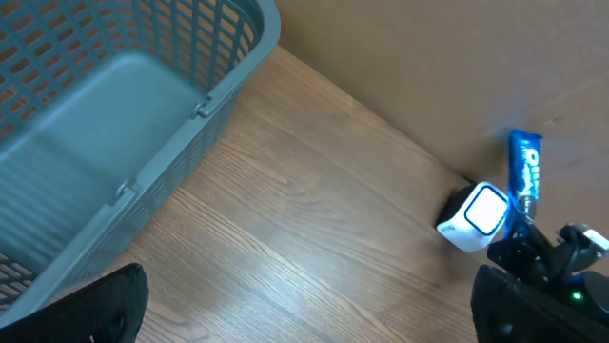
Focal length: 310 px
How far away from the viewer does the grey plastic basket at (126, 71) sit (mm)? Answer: 547 millimetres.
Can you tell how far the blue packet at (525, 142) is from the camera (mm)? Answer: 535 millimetres.
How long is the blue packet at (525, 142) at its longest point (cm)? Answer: 15.0 centimetres.
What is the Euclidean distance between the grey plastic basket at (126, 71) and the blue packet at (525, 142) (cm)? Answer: 71.7 centimetres.
